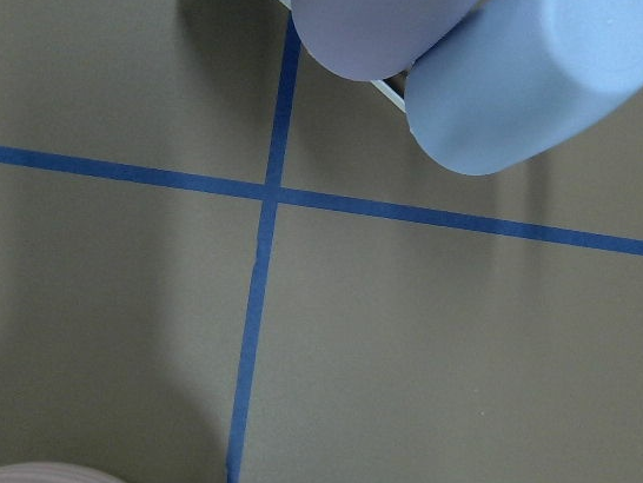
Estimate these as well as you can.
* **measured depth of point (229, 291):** 34.9 centimeters
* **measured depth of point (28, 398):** 34.2 centimeters
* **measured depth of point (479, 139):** 24.5 centimeters
